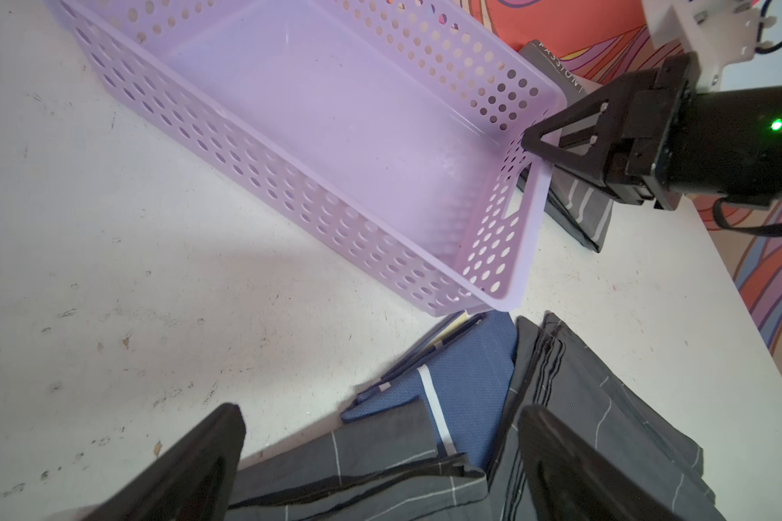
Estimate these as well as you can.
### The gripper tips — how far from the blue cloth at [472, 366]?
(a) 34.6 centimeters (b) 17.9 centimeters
(b) 17.9 centimeters

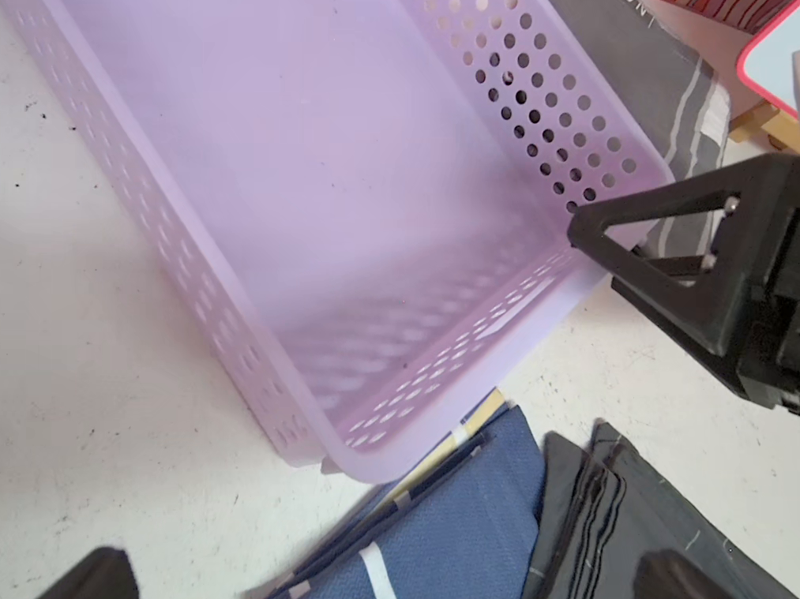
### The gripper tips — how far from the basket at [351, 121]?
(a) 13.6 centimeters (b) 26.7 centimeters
(b) 26.7 centimeters

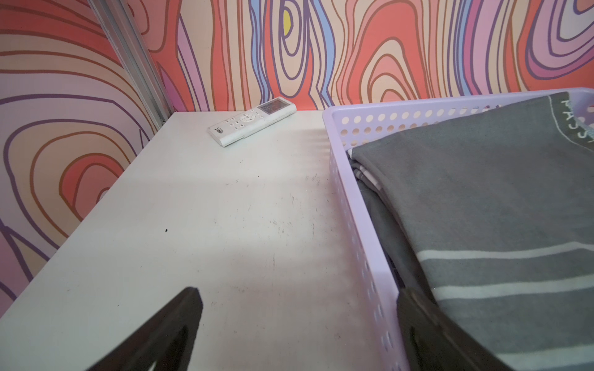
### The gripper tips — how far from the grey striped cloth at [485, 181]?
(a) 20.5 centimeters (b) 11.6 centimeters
(a) 20.5 centimeters

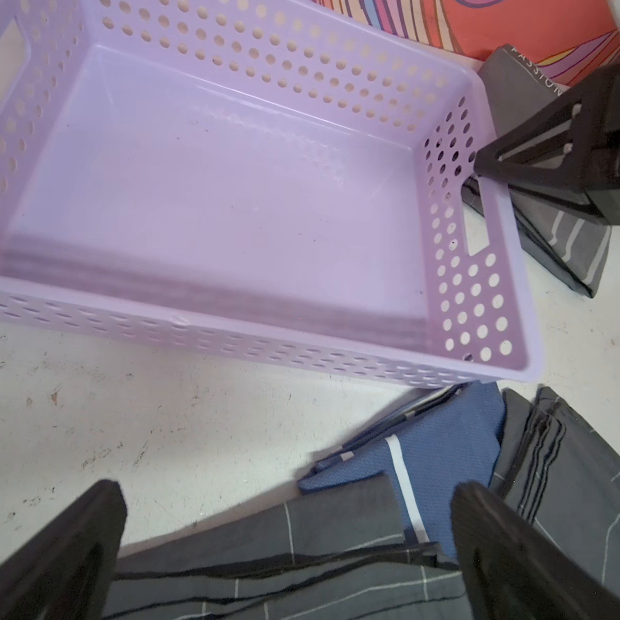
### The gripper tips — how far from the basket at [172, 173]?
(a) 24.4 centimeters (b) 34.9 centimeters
(a) 24.4 centimeters

